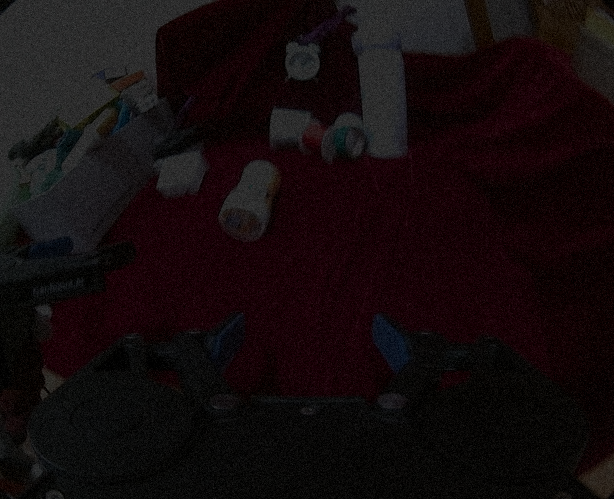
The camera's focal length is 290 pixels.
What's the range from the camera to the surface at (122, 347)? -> around 7.3 centimetres
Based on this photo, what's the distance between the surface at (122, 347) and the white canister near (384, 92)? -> around 38.4 centimetres
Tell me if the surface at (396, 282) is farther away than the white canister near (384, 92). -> no
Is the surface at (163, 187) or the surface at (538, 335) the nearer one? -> the surface at (538, 335)
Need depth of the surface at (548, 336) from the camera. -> around 18.8 centimetres
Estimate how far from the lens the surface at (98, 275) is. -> around 13.8 centimetres
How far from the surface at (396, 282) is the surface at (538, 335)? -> around 14.8 centimetres
